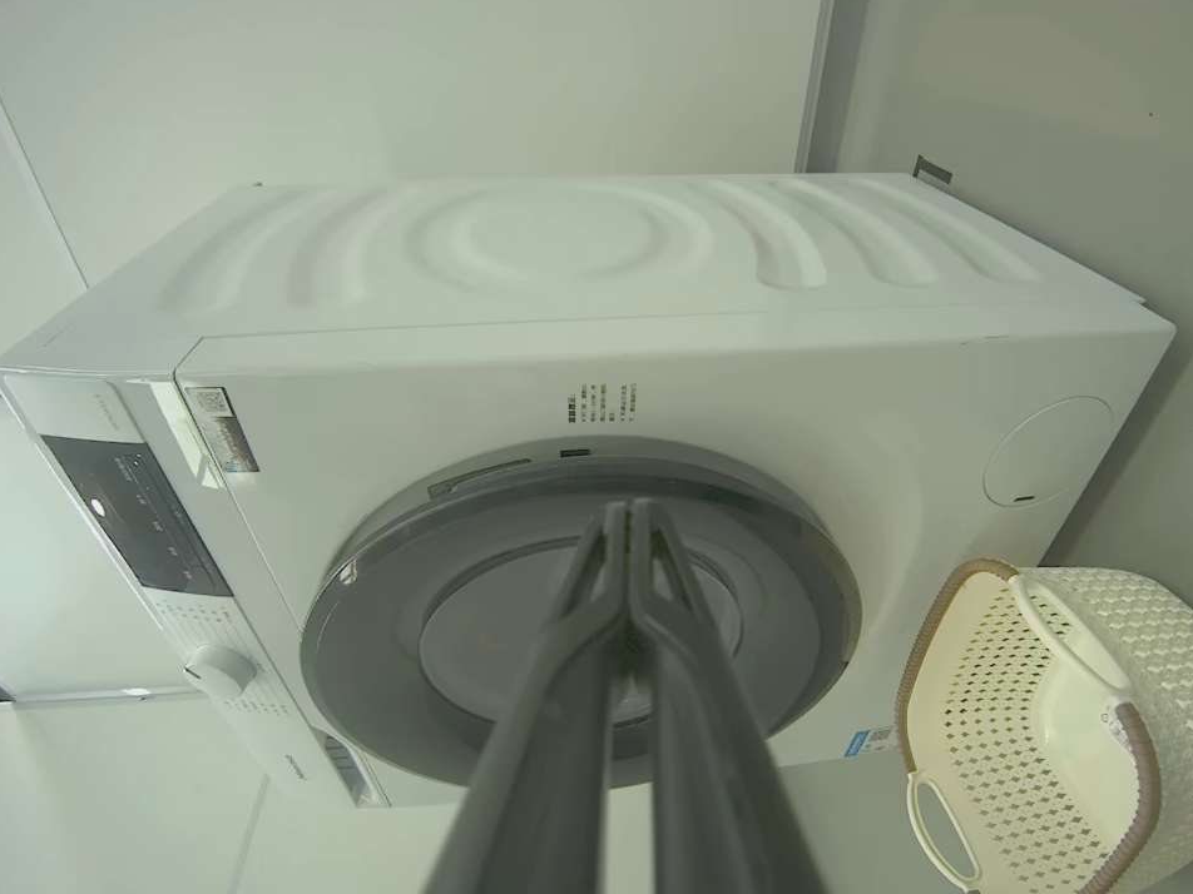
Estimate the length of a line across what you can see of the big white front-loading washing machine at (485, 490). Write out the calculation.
True size ≈ 73.7 cm
Endpoints: (76, 505), (1093, 469)
Size in the image = √((1093 - 76)² + (505 - 469)²) = 1018 px
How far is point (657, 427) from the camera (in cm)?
40.6
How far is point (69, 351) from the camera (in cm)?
36.5
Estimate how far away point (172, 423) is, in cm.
37.3
